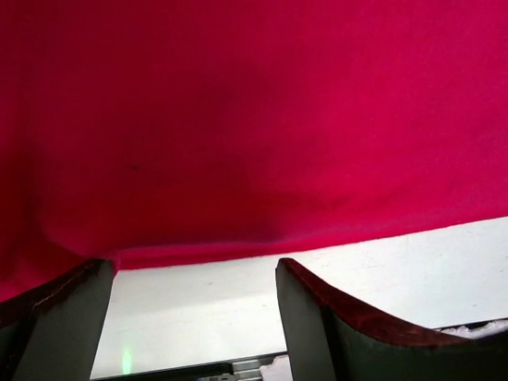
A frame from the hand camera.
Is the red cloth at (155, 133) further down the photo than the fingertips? no
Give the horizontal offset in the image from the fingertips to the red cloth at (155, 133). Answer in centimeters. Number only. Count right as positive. -1.0
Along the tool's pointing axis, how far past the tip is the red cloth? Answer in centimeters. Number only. 1.1
